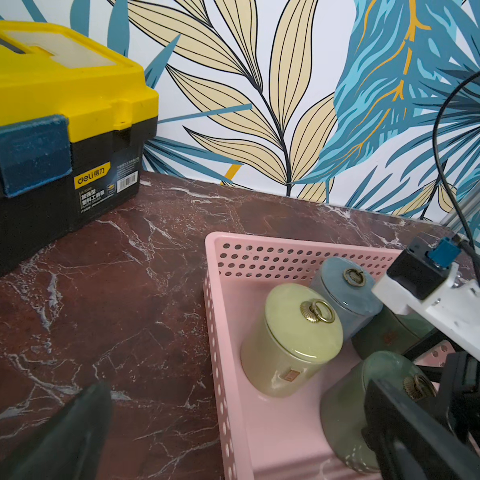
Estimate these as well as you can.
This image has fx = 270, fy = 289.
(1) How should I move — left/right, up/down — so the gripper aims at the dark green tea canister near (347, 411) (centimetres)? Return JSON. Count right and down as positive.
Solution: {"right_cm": 10.3, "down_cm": 16.1}
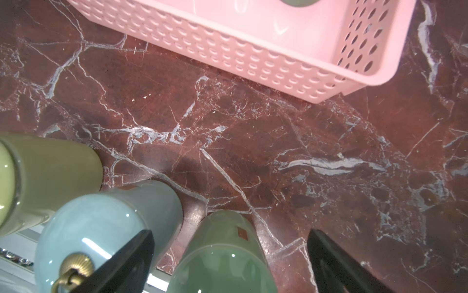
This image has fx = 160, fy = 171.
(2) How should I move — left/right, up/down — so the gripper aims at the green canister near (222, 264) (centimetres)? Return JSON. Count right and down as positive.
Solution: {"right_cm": -0.6, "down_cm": 2.9}
